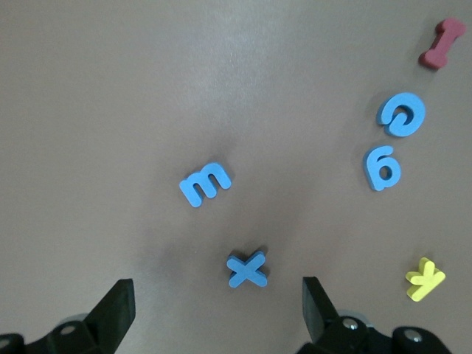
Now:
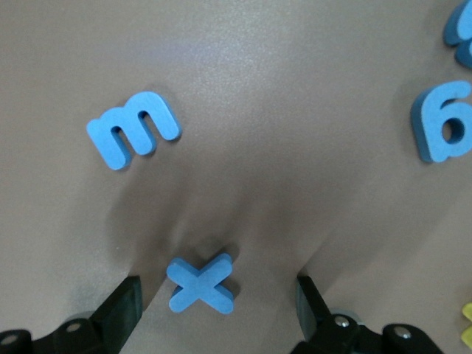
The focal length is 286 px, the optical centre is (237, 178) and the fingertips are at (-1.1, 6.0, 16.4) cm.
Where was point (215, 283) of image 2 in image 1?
[255, 268]
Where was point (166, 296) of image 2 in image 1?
[226, 278]
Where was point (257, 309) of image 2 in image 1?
[281, 283]
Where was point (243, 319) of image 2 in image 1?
[272, 289]
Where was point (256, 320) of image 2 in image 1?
[281, 290]
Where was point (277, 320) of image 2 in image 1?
[294, 290]
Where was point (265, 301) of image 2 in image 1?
[286, 277]
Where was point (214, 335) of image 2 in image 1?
[256, 301]
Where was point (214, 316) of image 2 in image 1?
[255, 289]
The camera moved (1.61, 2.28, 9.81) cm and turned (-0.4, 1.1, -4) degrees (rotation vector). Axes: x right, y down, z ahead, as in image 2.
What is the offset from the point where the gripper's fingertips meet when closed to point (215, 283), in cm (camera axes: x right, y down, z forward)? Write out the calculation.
In image 1: (255, 268)
Lens distortion: small
Without the rotation = (255, 268) rotated by (0.4, -1.1, 4) degrees = (243, 267)
Parallax in x = 243 - 215 = 28 px
Pixels from centre = 243 - 237 = 6 px
Depth = (focal length × move right - pixels from centre × move ahead) / parallax = (286 × 1.61 - 6 × 9.81) / 28 = (460.46 - 58.86) / 28 = 401.6 / 28 = 14.3 cm
Right of the camera = (x - centre x) × depth / focal length = (215 - 237) × 14.3 / 286 = -1.1 cm
Down from the camera = (y - centre y) × depth / focal length = (283 - 178) × 14.3 / 286 = 5.2 cm
From the fingertips = (right, down, depth) - fingertips = (-1.1, 5.2, 14.3) - (-1.1, 6.0, 16.4) = (0.0, -0.8, -2.1) cm
Between the fingers? yes
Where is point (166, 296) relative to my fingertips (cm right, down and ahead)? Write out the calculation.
In image 1: (226, 278)
Lens distortion: small
Without the rotation = (226, 278) rotated by (0.4, -1.1, 4) degrees = (214, 275)
Parallax in x = 214 - 166 = 48 px
Pixels from centre = 214 - 237 = -23 px
Depth = (focal length × move right - pixels from centre × move ahead) / parallax = (286 × 1.61 - (-23) × 9.81) / 48 = (460.46 - (-225.63)) / 48 = 686.09 / 48 = 14.3 cm
Right of the camera = (x - centre x) × depth / focal length = (166 - 237) × 14.3 / 286 = -3.6 cm
Down from the camera = (y - centre y) × depth / focal length = (296 - 178) × 14.3 / 286 = 5.9 cm
From the fingertips = (right, down, depth) - fingertips = (-3.6, 5.9, 14.3) - (-1.1, 6.0, 16.4) = (-2.5, -0.1, -2.1) cm
Between the fingers? maybe
